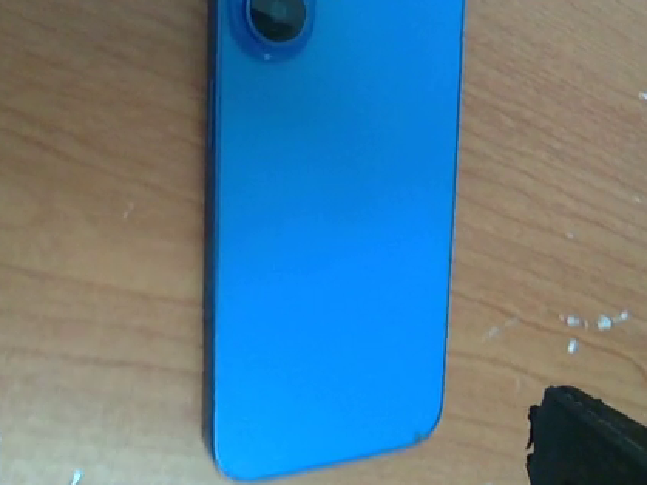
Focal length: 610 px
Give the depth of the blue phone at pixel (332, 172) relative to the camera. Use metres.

Roughly 0.153 m

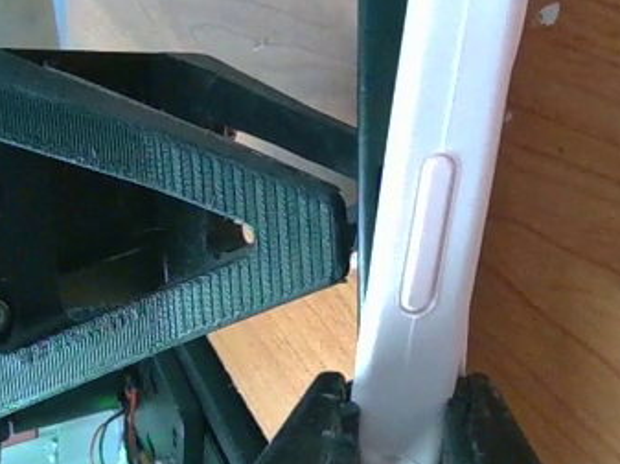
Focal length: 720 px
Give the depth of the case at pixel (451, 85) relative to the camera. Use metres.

Roughly 0.074 m

